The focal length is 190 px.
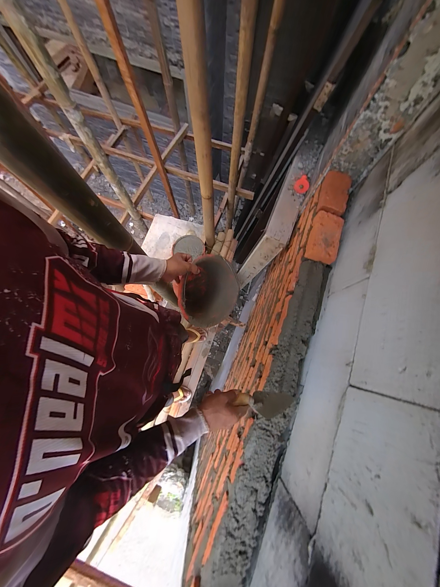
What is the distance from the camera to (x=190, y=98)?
2.271 feet

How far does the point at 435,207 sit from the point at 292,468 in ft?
2.427

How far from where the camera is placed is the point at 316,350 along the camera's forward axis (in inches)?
26.04

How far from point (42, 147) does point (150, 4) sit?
216.0cm

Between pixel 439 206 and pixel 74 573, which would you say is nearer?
pixel 439 206

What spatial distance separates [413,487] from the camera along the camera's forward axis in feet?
0.860

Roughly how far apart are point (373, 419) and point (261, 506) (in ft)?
1.488

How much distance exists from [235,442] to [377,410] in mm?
528

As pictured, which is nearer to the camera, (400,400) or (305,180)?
(400,400)

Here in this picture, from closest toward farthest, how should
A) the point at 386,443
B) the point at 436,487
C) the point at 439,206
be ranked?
1. the point at 436,487
2. the point at 386,443
3. the point at 439,206

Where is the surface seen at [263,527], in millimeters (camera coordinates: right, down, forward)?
(126, 675, 547)

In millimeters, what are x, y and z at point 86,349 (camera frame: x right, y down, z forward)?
(-135, 57, 192)

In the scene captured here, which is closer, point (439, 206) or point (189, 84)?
point (439, 206)

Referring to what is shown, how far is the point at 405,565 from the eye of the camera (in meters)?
0.241

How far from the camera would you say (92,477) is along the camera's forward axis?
0.292 meters

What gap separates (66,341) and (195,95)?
0.912m

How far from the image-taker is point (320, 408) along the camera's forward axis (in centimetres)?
52.7

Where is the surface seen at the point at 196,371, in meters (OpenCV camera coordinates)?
(-0.163, 0.549, 1.342)

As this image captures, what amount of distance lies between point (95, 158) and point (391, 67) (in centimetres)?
143.0

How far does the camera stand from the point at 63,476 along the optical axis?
170 mm

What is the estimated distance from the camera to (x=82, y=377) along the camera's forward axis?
0.189 m

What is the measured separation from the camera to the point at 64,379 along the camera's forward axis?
169 mm

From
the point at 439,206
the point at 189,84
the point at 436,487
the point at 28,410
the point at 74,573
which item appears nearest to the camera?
the point at 28,410
